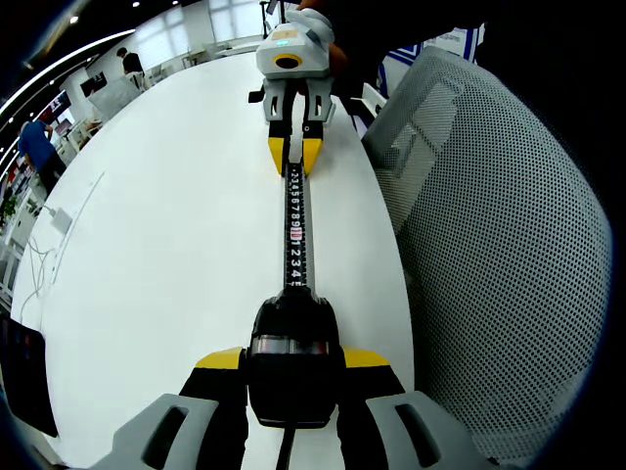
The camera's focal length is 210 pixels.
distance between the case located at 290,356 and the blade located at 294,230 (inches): 5
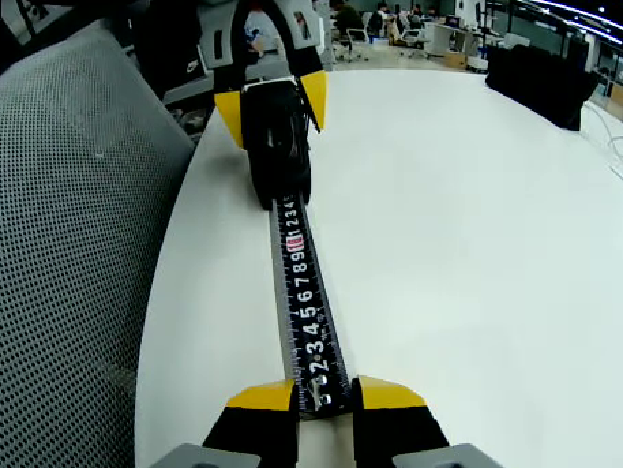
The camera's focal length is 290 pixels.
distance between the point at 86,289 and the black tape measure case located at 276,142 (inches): 6
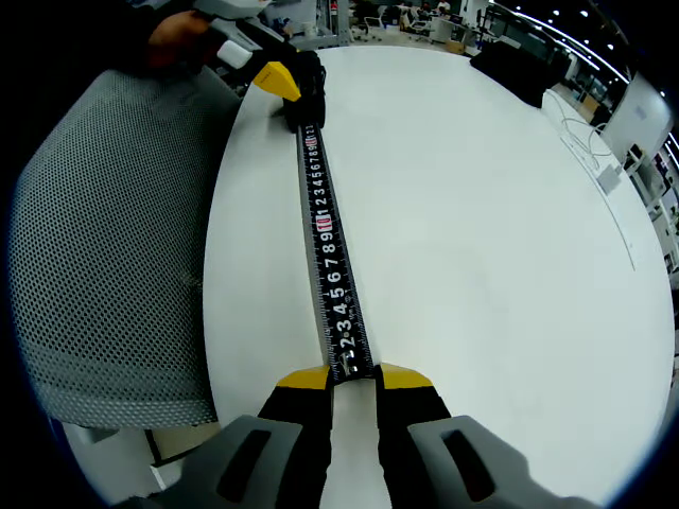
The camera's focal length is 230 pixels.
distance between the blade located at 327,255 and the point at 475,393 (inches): 6
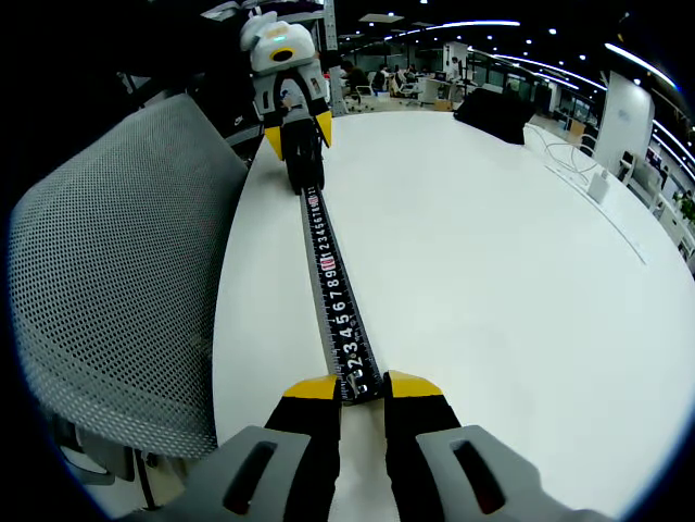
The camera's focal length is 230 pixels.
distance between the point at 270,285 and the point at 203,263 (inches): 4
